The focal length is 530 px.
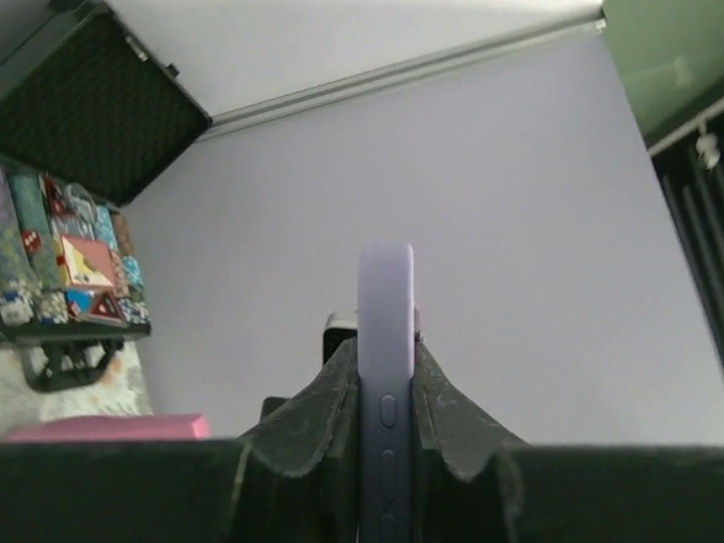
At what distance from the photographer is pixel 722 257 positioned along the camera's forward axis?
248.2 centimetres

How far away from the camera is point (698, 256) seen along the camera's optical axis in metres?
2.61

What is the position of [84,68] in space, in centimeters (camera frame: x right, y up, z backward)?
(-31.2, 22.9, -61.9)

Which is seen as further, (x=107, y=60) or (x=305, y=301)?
(x=305, y=301)

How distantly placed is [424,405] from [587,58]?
99.7 cm

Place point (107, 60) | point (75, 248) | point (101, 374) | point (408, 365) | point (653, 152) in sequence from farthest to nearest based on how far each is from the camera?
point (653, 152) → point (101, 374) → point (75, 248) → point (107, 60) → point (408, 365)

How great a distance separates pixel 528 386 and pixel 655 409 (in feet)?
0.70

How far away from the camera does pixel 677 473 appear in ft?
0.10

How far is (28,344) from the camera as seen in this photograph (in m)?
0.60

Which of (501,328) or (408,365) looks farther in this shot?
(501,328)

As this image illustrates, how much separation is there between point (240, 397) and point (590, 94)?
805 millimetres

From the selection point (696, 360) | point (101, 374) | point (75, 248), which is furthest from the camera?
point (696, 360)

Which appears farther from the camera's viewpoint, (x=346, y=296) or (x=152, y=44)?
(x=346, y=296)

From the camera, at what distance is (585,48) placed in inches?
36.31

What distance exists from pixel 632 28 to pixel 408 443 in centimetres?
212.2

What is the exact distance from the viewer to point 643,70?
81.80 inches

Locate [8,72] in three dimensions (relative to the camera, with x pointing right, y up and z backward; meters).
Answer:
(-0.362, 0.204, -0.566)

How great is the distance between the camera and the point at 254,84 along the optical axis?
2.871 ft

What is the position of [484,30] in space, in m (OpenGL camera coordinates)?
(0.209, 0.410, -0.895)

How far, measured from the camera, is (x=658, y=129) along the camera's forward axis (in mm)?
2574

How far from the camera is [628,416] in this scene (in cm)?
85.1

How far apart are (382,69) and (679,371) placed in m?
0.72

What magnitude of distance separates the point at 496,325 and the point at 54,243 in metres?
0.65
